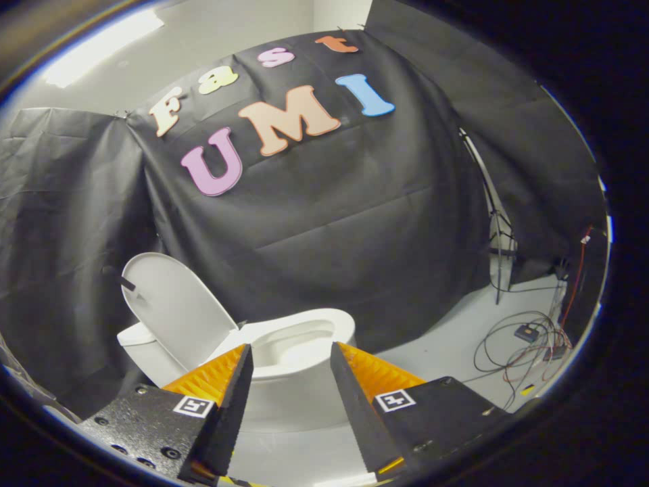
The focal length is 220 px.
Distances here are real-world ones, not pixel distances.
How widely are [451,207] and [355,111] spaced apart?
0.545 meters

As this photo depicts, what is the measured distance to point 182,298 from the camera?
48.9 centimetres

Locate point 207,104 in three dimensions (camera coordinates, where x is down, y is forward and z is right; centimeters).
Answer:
(-73.5, 67.3, -49.3)

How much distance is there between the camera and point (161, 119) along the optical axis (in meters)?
0.685

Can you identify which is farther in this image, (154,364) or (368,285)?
(368,285)

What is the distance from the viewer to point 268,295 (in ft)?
2.546

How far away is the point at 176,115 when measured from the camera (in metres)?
0.684

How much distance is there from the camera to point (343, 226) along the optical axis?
0.735 m

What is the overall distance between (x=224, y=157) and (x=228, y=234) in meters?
0.343

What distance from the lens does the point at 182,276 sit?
0.533 meters

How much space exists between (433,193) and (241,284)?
82.0cm

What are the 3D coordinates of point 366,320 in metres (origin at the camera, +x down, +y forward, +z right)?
(0.339, 0.784, 0.171)

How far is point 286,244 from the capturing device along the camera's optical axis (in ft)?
2.456

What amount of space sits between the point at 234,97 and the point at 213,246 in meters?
0.750

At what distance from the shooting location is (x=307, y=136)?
2.274ft

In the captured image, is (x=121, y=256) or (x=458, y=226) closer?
(x=121, y=256)

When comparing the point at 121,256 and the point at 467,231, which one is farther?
the point at 467,231
